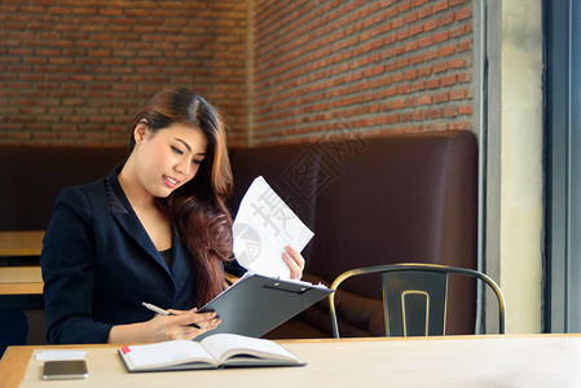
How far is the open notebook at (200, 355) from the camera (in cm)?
140.5
